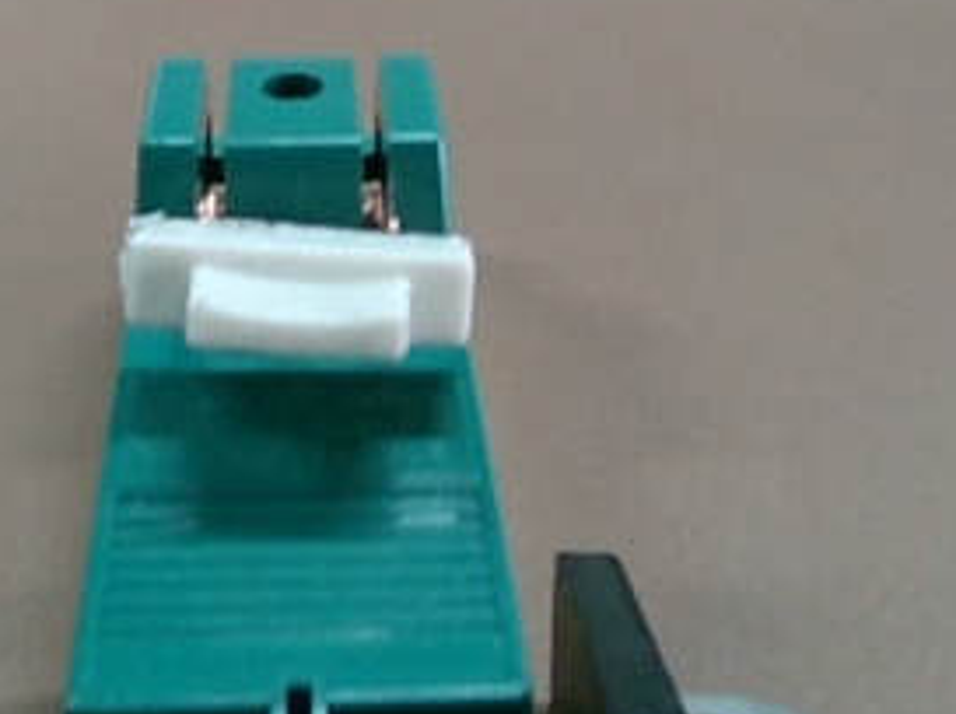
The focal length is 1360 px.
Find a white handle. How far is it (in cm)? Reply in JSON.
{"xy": [295, 285], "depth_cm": 14.6}
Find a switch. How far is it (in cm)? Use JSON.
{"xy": [302, 516], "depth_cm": 14.3}
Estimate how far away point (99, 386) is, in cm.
20.8
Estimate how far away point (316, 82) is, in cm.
19.4
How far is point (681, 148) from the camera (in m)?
0.277
